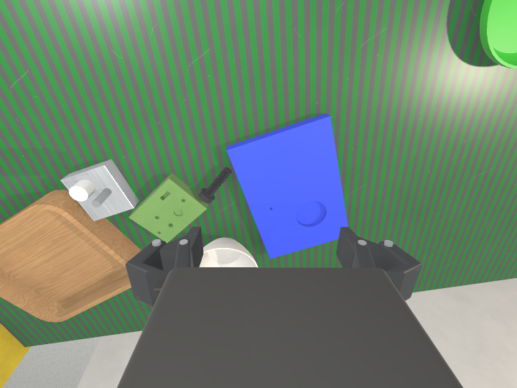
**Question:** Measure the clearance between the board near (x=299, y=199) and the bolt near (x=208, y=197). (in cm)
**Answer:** 0.5 cm.

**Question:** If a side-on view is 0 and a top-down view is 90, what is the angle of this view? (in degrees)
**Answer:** 60°.

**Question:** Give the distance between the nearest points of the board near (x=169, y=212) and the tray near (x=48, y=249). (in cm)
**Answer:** 4.2 cm.

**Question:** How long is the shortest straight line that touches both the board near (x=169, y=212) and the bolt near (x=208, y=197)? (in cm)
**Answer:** 0.6 cm.

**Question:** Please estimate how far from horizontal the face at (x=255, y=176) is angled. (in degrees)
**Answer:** 0°.

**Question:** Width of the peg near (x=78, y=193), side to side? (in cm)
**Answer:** 2.1 cm.

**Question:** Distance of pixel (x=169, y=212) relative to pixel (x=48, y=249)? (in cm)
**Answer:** 20.5 cm.

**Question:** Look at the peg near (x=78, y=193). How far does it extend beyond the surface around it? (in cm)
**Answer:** 1.9 cm.

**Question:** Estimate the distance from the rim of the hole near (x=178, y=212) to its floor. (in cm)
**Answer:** 0.3 cm.

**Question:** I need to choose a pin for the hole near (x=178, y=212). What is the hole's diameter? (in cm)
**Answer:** 1.3 cm.

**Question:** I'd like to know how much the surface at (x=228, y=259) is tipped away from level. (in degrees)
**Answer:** 1°.

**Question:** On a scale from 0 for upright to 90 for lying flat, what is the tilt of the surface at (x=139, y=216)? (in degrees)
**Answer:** 90°.

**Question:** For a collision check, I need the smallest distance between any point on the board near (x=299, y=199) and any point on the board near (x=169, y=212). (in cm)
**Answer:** 5.7 cm.

